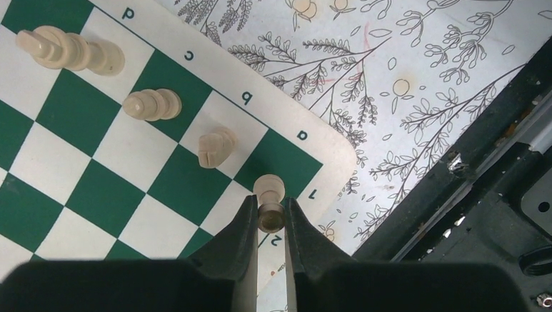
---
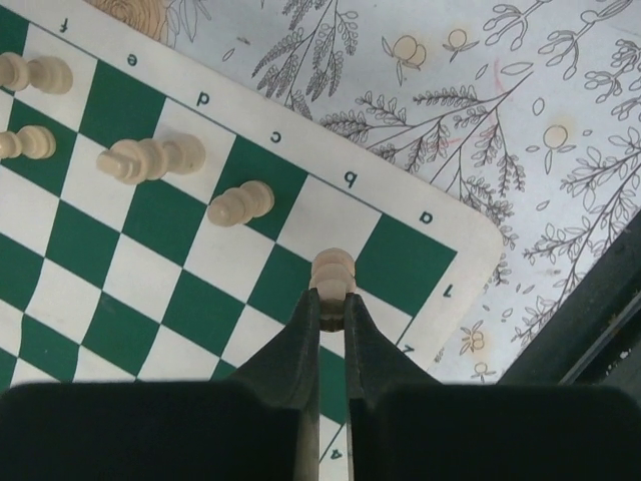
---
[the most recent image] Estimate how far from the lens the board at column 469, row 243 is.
Approx. 7.2 in
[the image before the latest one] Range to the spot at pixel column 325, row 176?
Approx. 7.0 in
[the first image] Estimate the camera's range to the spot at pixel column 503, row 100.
Approx. 7.2 in
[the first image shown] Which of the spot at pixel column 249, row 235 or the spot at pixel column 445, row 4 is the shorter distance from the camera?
The spot at pixel column 249, row 235
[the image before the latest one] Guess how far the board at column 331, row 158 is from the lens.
Approx. 6.9 in
